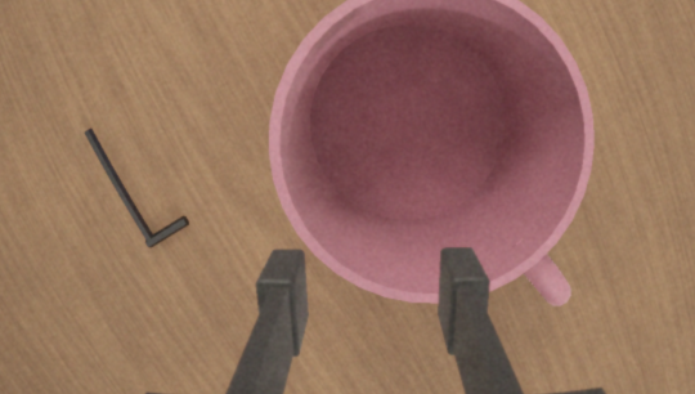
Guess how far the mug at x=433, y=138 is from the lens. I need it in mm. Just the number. 211
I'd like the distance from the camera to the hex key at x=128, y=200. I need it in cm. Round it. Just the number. 22
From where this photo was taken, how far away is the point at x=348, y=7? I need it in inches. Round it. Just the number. 5
